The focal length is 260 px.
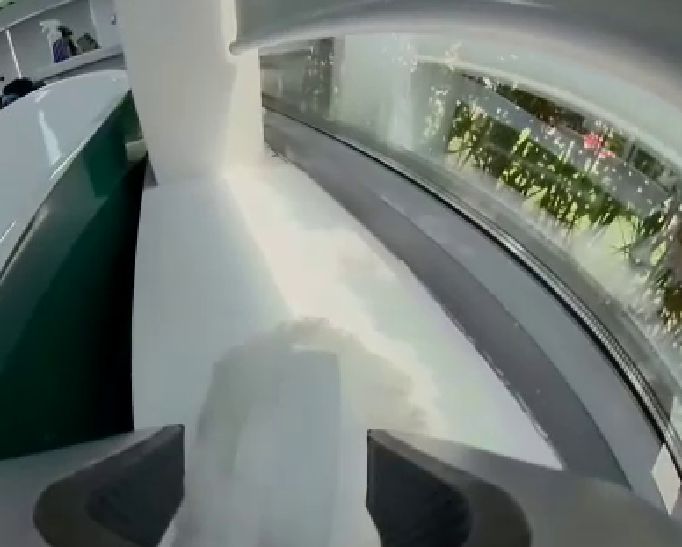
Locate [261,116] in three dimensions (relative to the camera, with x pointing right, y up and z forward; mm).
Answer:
(-119, 259, 392)

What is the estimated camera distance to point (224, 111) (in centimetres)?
35.3

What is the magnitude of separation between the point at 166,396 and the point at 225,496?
8.6cm

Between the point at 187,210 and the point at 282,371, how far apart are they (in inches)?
10.67

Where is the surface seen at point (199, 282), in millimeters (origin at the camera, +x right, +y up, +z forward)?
(-141, -8, 242)

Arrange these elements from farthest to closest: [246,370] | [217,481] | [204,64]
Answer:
[204,64] > [246,370] > [217,481]

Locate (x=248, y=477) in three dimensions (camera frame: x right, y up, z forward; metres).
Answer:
(-0.052, -0.128, 0.132)

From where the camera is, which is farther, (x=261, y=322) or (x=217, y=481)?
(x=261, y=322)

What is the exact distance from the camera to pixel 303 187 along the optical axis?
400mm

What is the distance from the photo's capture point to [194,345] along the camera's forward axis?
19.3cm

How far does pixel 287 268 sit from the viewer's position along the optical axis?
0.901ft

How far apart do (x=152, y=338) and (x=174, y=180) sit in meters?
0.301

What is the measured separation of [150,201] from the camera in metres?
0.332

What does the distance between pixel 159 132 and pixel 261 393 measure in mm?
400

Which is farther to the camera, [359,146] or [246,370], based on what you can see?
[359,146]

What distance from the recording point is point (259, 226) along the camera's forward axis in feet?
1.049

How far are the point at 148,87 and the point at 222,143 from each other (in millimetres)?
142

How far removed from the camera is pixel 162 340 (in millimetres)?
190

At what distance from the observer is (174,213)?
0.317 meters

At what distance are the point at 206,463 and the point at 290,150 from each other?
0.465m

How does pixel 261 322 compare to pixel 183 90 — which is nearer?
pixel 261 322

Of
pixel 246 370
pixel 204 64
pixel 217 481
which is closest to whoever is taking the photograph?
pixel 217 481

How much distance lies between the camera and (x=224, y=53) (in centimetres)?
30.4
